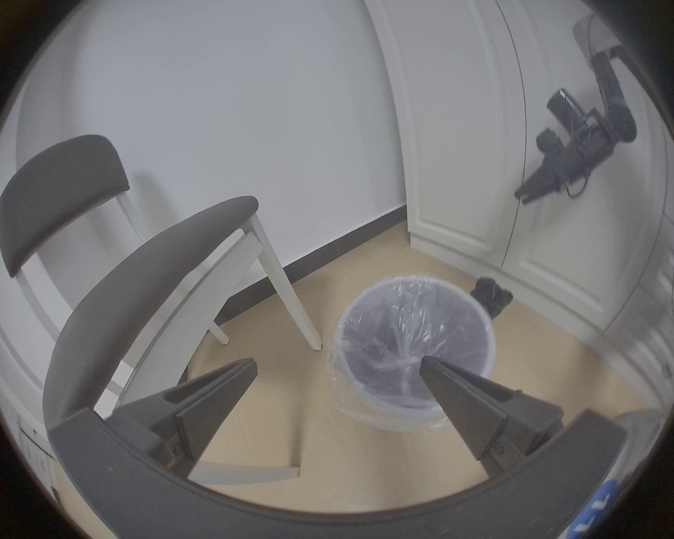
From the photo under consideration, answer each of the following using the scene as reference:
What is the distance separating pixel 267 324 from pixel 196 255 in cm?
54.6

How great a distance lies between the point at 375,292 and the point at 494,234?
436mm

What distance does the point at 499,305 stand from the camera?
32.9cm

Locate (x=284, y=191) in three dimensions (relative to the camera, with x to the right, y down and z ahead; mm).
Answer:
(-189, -289, 618)

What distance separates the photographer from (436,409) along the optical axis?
15.5 centimetres

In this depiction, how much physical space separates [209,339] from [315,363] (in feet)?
1.579

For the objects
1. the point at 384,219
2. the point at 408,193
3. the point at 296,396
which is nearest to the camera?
the point at 296,396

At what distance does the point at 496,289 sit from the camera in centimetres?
33.8

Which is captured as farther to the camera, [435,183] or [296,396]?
[435,183]

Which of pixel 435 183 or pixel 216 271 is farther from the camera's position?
pixel 435 183

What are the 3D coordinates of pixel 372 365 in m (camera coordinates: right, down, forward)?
(0.057, 0.150, 0.268)

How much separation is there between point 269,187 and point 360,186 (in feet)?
1.323

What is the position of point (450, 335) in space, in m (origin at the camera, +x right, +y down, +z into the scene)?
(0.200, 0.114, 0.279)

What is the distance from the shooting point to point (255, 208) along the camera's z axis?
248 mm

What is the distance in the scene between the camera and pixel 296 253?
752 millimetres

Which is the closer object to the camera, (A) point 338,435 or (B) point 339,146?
(A) point 338,435

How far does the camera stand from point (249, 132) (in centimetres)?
46.5

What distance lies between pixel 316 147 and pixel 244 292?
24.80 inches

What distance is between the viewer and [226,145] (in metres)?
0.448

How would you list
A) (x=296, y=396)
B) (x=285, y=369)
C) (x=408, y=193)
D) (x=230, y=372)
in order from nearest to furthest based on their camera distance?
(x=230, y=372), (x=296, y=396), (x=285, y=369), (x=408, y=193)

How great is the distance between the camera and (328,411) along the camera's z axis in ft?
1.203

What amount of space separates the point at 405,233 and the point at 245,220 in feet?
2.783

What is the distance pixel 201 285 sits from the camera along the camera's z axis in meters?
0.158
